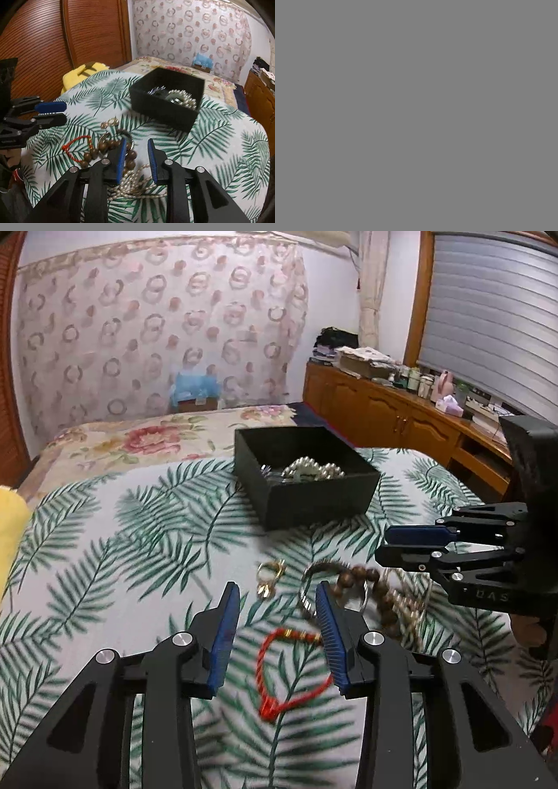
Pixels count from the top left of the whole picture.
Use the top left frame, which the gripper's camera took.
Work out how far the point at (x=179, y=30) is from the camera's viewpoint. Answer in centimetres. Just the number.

129.7

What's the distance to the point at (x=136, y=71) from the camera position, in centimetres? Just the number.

100.1

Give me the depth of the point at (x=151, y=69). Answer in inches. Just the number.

42.8

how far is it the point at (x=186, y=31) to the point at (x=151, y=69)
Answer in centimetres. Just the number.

119.7

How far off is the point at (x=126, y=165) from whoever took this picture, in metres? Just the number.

0.137

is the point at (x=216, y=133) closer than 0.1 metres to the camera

no

